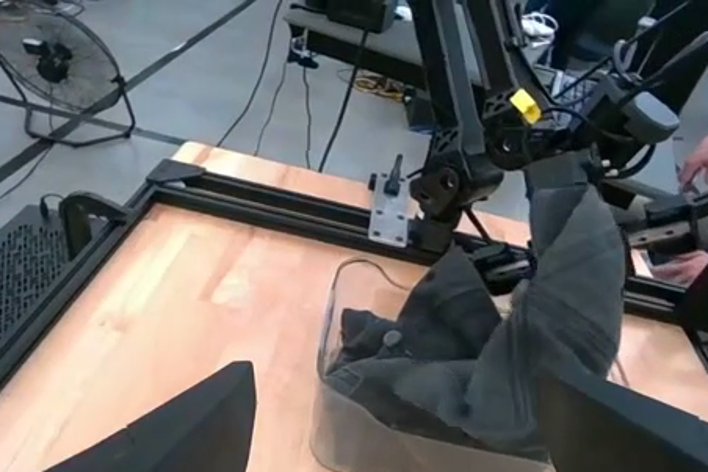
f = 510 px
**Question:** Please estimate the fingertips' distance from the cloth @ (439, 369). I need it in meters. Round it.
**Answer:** 0.27

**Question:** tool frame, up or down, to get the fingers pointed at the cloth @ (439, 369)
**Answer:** down

